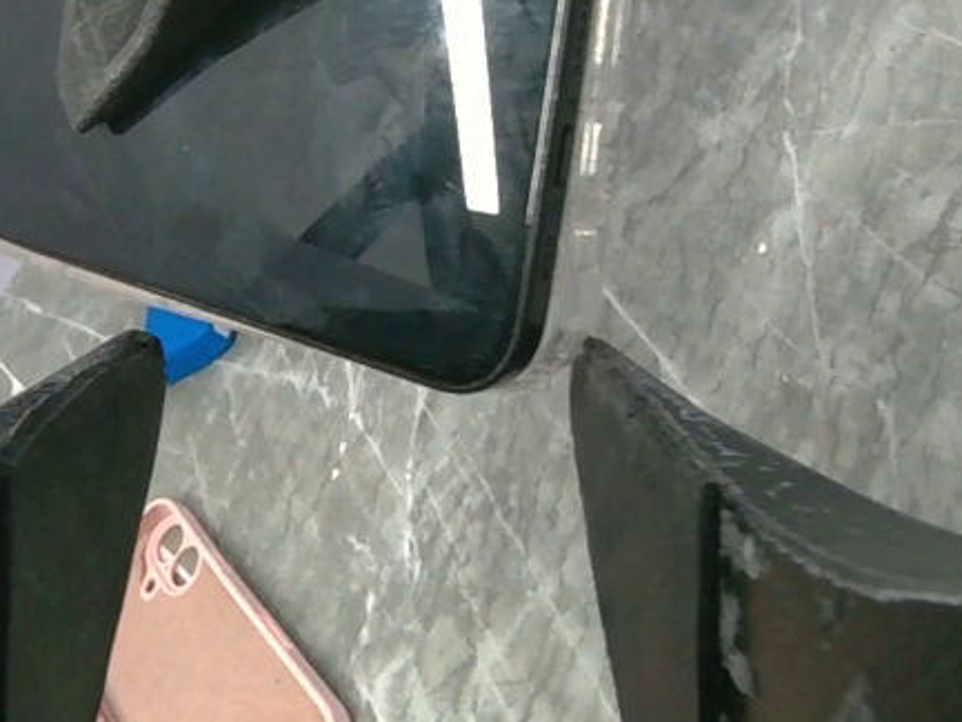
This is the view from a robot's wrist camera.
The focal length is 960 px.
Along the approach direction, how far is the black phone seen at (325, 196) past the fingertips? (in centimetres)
Still 1.9 cm.

